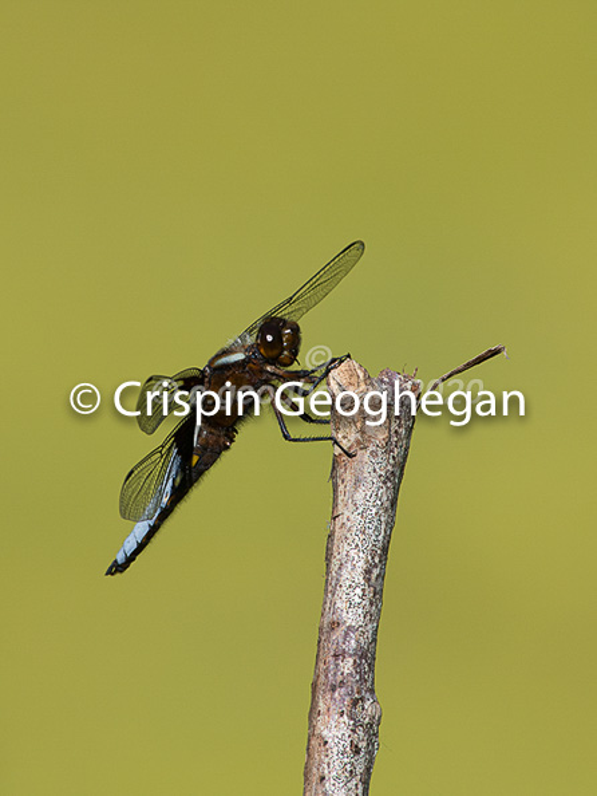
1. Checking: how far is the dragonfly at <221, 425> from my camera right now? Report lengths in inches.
About 7.6 in from the camera.
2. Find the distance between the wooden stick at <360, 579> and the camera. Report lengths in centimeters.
15.1 cm or so.
